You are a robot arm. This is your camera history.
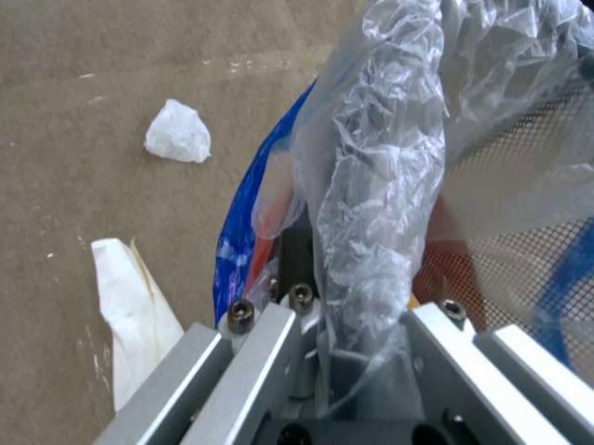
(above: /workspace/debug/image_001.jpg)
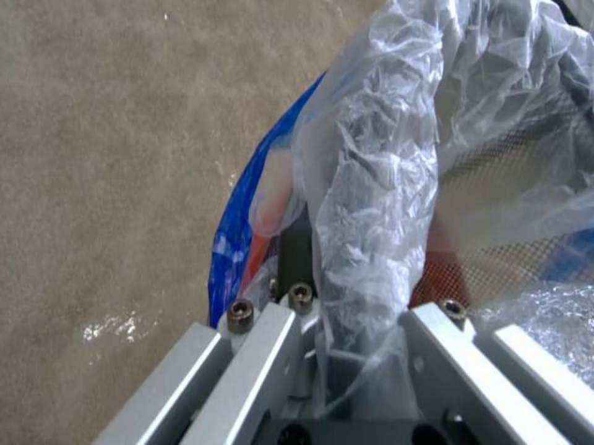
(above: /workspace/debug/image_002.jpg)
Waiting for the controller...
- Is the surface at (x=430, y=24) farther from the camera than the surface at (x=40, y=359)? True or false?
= False.
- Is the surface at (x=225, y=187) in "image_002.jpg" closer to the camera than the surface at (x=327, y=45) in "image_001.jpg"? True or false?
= True.
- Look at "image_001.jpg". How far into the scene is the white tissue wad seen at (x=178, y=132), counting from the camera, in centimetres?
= 51.6
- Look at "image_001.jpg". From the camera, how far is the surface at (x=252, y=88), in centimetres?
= 65.5
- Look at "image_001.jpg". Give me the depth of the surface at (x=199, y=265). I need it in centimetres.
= 48.9
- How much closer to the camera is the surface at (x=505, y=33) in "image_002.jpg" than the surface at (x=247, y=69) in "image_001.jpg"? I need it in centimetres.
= 53.0
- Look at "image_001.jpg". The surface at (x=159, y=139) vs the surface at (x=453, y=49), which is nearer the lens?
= surface at (x=453, y=49)
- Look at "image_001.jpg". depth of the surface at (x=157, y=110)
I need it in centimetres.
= 53.9
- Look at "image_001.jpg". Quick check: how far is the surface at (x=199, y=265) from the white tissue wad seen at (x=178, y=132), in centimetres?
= 17.6
